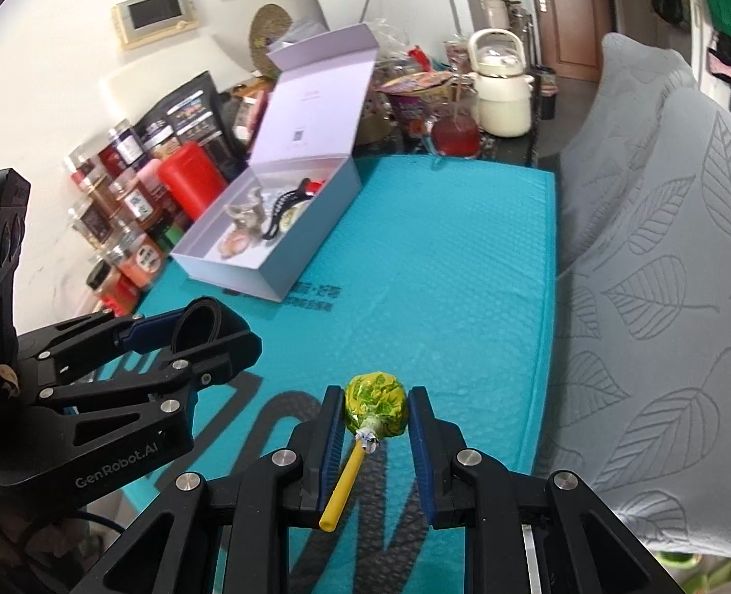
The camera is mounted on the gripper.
Looking through the camera, point <445, 492> is about 6.3 centimeters away.
Looking at point <459, 46> and point <163, 419>, what sits nearer the lens is point <163, 419>.
In camera coordinates, point <202, 529> has a depth of 5.1 centimeters.
Along the camera's viewing axis, point <198, 299> is 15.8 centimeters out.
Point <612, 415> is at a depth of 24.0 centimeters.
The distance from the camera to point <578, 127> is 171.6 centimeters.
Point <202, 529> and point <612, 415> are 35.2 centimeters apart.
